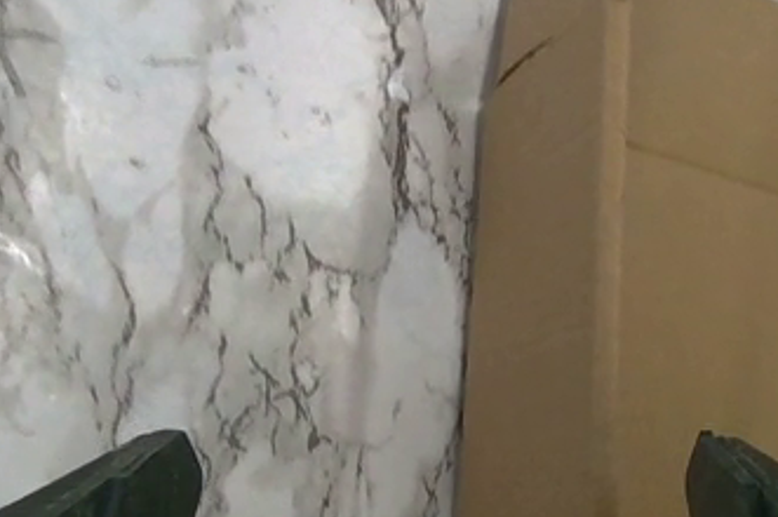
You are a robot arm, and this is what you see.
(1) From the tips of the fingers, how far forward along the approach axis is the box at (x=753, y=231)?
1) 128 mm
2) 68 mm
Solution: 1
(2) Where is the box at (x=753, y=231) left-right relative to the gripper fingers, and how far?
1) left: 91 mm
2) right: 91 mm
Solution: 2
